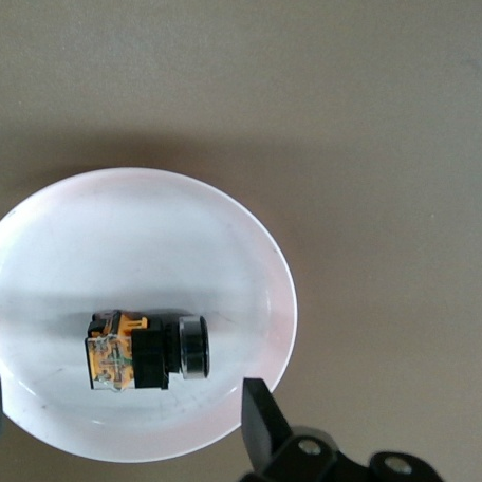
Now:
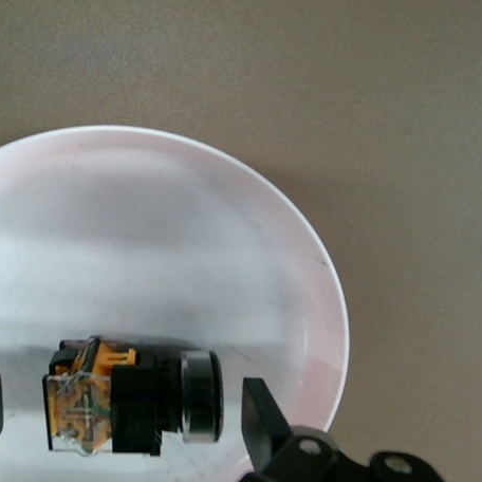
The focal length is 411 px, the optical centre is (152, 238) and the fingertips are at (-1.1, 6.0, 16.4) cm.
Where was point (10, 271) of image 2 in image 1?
[54, 266]
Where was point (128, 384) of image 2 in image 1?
[143, 341]
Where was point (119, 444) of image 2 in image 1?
[139, 382]
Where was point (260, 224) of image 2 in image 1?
[230, 224]
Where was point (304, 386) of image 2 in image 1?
[268, 338]
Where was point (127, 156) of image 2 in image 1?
[133, 185]
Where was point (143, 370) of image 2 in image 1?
[153, 331]
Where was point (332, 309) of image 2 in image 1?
[285, 283]
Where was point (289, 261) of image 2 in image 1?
[253, 250]
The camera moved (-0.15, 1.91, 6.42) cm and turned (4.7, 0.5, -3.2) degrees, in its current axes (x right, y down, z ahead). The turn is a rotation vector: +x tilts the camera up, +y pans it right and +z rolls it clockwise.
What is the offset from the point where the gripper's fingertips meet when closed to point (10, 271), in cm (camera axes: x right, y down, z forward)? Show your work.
Match in image 1: (54, 266)
Lens distortion: small
With the camera's turn undone = (54, 266) rotated by (-4.7, -0.5, 3.2) degrees = (47, 295)
Disparity in x = 47 - 10 = 37 px
Pixels from centre = 47 - 152 = -105 px
Depth = (focal length × move right - pixels from centre × move ahead) / disparity = (411 × (-0.15) - (-105) × 6.42) / 37 = (-61.65 - (-674.1)) / 37 = 612.45 / 37 = 16.6 cm
Right of the camera = (x - centre x) × depth / focal length = (10 - 152) × 16.6 / 411 = -5.7 cm
Down from the camera = (y - centre y) × depth / focal length = (271 - 238) × 16.6 / 411 = 1.3 cm
Offset = (right, down, depth) - fingertips = (-5.7, 1.3, 16.6) - (-1.1, 6.0, 16.4) = (-4.6, -4.7, 0.2) cm
If I closed now, would that point be between the fingertips? no
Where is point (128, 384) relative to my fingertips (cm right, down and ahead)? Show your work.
Match in image 1: (143, 341)
Lens distortion: small
With the camera's turn undone = (143, 341) rotated by (-4.7, -0.5, 3.2) degrees = (132, 377)
Disparity in y = 377 - 384 = -7 px, too small to triangulate
Depth by eye ≈ 15.1 cm
Right of the camera = (x - centre x) × depth / focal length = (128 - 152) × 15.1 / 411 = -0.9 cm
Down from the camera = (y - centre y) × depth / focal length = (384 - 238) × 15.1 / 411 = 5.4 cm
Offset = (right, down, depth) - fingertips = (-0.9, 5.4, 15.1) - (-1.1, 6.0, 16.4) = (0.2, -0.6, -1.3) cm
If I closed now, would that point be between the fingertips? yes
